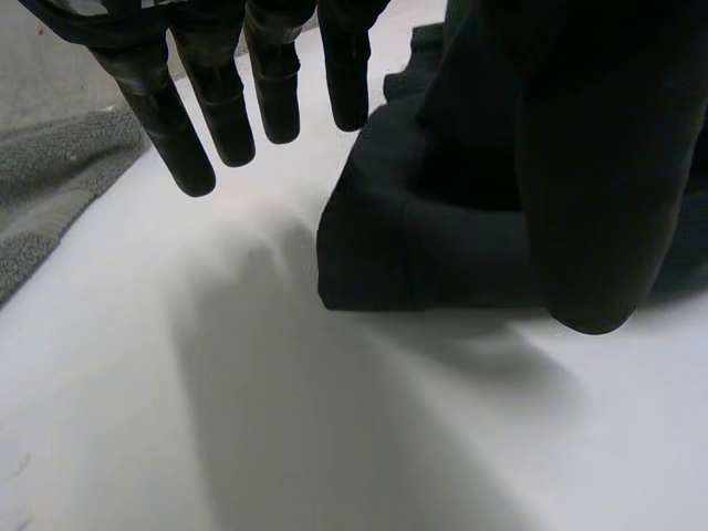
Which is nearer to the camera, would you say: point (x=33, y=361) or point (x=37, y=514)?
point (x=37, y=514)
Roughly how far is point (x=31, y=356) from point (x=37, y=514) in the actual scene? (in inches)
3
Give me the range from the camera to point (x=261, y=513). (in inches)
5
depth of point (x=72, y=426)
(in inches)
6
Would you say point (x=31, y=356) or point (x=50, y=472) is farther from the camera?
point (x=31, y=356)
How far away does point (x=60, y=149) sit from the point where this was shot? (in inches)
12
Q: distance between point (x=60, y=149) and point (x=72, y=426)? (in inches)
9
